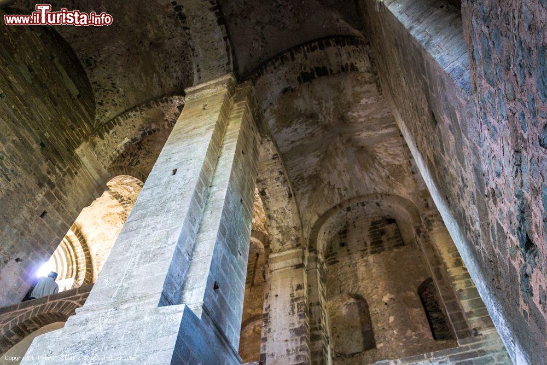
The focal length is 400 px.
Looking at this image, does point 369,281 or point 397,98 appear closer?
point 397,98

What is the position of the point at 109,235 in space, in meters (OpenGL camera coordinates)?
(-4.16, -1.33, -10.11)

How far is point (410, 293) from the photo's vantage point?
7.12 meters

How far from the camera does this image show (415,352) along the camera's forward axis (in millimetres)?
6195

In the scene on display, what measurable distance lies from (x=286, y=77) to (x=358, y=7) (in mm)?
1682

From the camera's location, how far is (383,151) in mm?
8758

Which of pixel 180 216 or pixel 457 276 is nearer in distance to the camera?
pixel 180 216

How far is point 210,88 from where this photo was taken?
6.27 m

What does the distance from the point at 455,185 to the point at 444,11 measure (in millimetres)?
1444

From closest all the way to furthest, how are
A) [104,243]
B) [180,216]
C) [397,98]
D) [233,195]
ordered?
[180,216] < [233,195] < [397,98] < [104,243]

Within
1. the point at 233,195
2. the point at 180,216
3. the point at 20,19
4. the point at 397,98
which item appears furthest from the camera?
the point at 20,19

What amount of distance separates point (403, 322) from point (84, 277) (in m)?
7.53

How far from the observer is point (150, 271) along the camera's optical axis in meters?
3.05

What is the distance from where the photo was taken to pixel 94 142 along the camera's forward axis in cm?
702

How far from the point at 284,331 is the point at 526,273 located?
15.8 feet

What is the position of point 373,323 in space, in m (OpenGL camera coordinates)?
(1.75, -2.45, -6.95)

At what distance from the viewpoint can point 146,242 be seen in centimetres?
336

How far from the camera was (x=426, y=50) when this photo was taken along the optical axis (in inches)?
115

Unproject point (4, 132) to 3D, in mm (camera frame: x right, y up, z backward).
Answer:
(-3770, 697, -5586)

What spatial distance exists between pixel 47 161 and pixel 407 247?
663cm

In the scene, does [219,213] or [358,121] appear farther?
[358,121]

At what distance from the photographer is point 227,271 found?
3.61m

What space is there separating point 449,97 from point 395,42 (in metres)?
1.51
